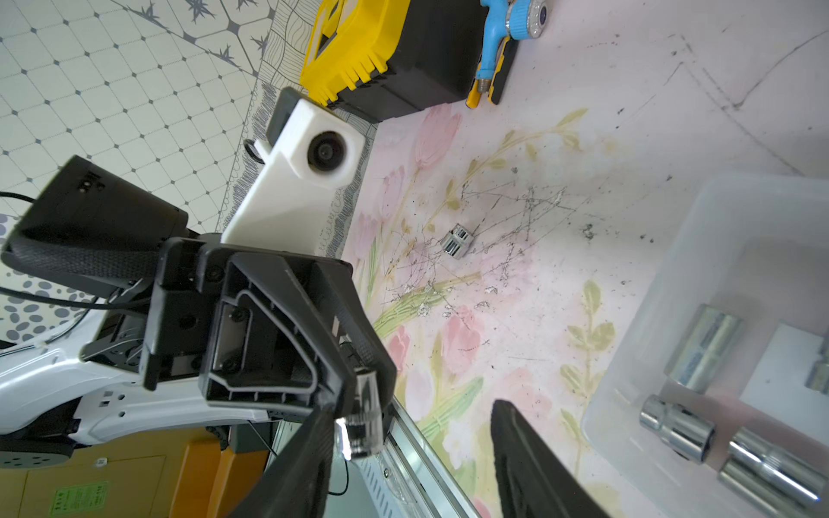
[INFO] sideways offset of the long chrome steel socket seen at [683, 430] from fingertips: right: 0.153 m
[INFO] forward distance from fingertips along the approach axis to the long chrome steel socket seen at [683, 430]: 0.043 m
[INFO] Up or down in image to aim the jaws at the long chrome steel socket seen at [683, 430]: down
